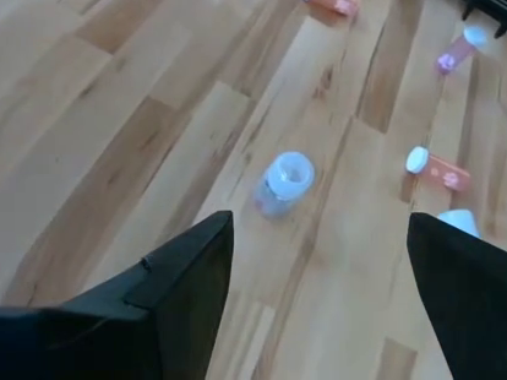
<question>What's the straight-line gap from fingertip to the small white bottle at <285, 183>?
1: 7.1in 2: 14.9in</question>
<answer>1</answer>
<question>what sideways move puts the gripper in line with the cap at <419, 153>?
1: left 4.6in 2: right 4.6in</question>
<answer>2</answer>
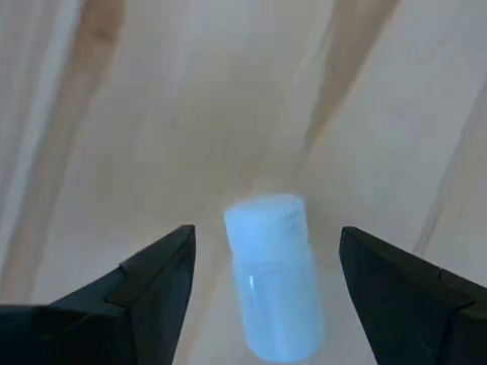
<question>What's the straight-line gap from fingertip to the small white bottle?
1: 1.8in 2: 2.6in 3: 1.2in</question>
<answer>3</answer>
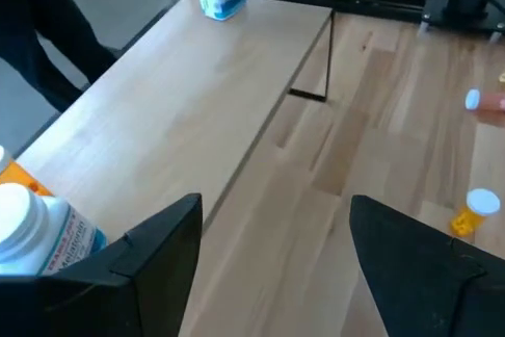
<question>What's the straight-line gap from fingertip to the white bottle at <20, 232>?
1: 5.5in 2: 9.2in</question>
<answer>1</answer>
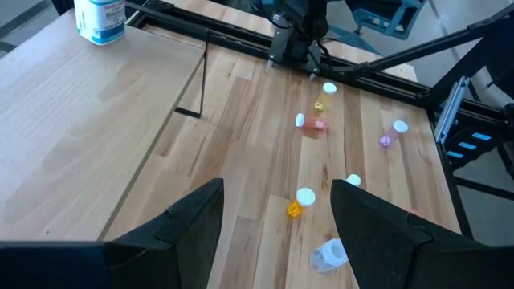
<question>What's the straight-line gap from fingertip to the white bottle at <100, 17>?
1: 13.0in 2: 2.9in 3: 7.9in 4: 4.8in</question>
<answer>1</answer>
